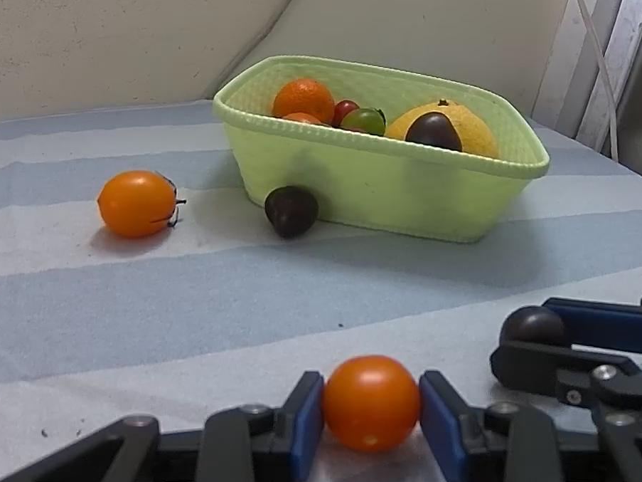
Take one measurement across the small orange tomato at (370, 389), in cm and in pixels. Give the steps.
True span ≈ 2.8 cm
Edge pixels: (367, 355), (376, 453)
Span in the image = √((376 − 367)² + (453 − 355)²) = 98 px
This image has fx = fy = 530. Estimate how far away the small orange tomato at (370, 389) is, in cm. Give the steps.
Distance = focal length × true span ÷ span in the image = 530 × 2.8 ÷ 98 = 15.1 cm
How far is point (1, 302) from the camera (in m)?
0.172
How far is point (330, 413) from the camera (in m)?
0.144
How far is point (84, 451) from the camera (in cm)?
8.0
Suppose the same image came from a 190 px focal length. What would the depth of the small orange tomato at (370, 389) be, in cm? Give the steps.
Distance = focal length × true span ÷ span in the image = 190 × 2.8 ÷ 98 = 5.4 cm
